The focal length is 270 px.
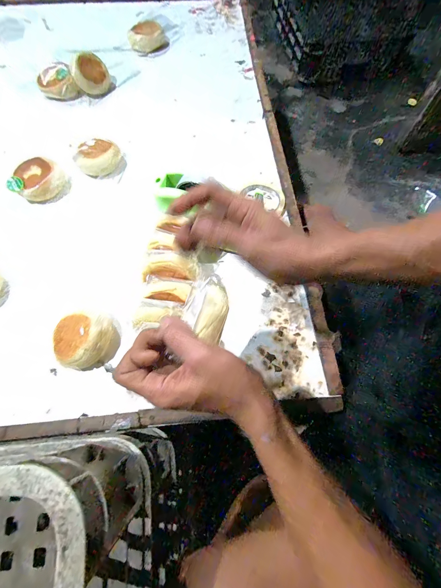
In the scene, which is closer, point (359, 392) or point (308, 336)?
point (359, 392)

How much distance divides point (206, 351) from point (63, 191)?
0.528m

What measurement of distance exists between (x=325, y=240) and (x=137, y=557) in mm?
340

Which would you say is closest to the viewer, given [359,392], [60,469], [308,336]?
[60,469]

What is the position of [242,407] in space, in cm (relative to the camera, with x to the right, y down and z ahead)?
(1.8, 9.0, 21.2)

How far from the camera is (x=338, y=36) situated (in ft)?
1.276

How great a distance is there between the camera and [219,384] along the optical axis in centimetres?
21.0

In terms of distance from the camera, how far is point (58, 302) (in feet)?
1.725

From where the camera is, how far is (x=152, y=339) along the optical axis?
237 millimetres

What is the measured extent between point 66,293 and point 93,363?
19.3 centimetres

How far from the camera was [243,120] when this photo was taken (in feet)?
2.152

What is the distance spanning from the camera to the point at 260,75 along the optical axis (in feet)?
2.187

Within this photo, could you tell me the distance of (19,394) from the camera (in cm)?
42.2

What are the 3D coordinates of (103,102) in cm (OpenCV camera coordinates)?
(-29.3, -48.2, 67.3)

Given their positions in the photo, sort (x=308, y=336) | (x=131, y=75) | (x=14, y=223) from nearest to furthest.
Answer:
1. (x=308, y=336)
2. (x=14, y=223)
3. (x=131, y=75)

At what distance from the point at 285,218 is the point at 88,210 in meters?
0.413

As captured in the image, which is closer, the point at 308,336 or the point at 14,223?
the point at 308,336

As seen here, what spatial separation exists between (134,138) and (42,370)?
0.521 m

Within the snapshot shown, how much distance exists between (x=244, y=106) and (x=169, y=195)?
16.73 inches

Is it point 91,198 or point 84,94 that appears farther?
point 84,94

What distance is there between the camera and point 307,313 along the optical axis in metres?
0.449

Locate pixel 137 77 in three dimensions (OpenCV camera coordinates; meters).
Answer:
(-0.228, -0.592, 0.734)

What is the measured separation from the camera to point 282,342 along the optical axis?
0.436m
